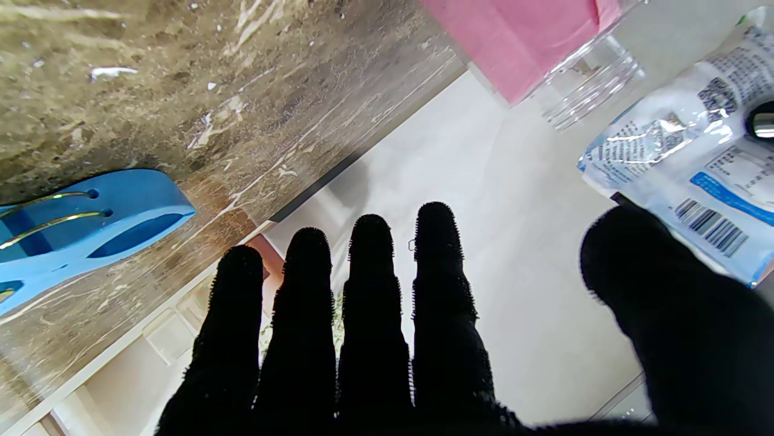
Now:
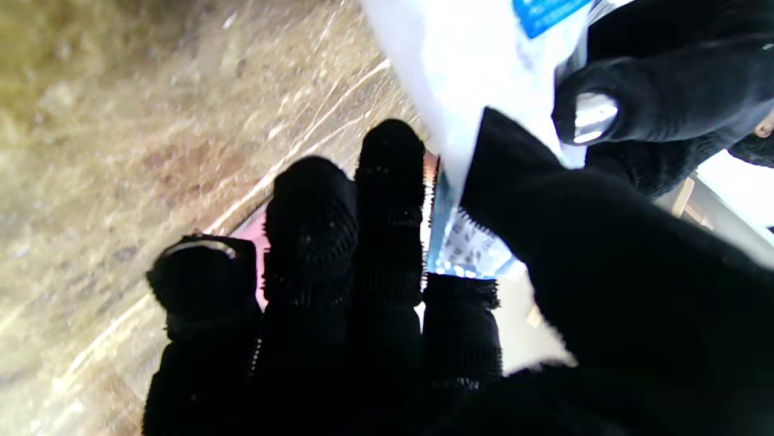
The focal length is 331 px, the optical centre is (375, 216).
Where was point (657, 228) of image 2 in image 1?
on the gripper
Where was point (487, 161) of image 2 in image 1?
moved
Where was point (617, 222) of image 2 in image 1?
on the gripper
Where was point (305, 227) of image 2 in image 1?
moved
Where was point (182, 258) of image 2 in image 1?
moved
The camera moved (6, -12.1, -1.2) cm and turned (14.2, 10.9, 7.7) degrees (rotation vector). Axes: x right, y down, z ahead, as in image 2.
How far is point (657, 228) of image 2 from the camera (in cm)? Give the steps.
In image 1: it moves with the camera, so can't triangulate
Estimated depth ≈ 5.0 cm
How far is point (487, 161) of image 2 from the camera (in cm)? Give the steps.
In image 1: it moved, so can't triangulate
Estimated depth ≈ 7.6 cm
